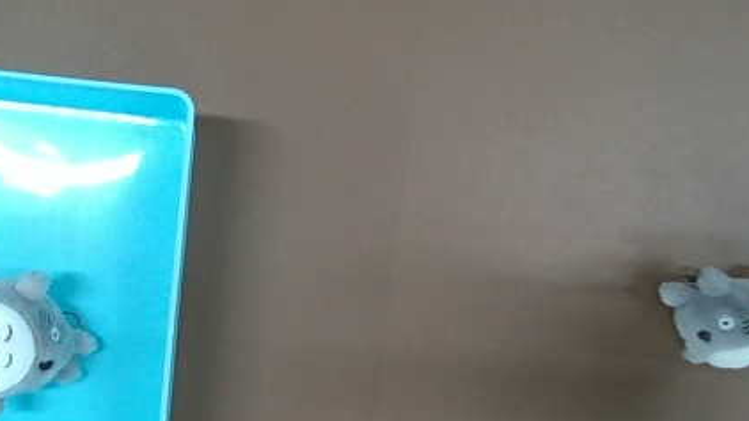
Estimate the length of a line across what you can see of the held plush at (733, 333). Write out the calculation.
Physical size ≈ 7.2 cm
Edge pixels: (733, 276), (733, 368)
Apparent size = 368 - 276 = 92 px
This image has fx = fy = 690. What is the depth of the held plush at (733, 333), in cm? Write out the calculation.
Distance = focal length × physical size / apparent size = 690 × 7.2 / 92 = 54.0 cm
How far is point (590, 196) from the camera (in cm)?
58.1
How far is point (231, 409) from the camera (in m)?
0.574
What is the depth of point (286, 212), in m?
0.563
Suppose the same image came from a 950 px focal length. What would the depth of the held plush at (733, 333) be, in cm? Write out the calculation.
Distance = focal length × physical size / apparent size = 950 × 7.2 / 92 = 74.3 cm
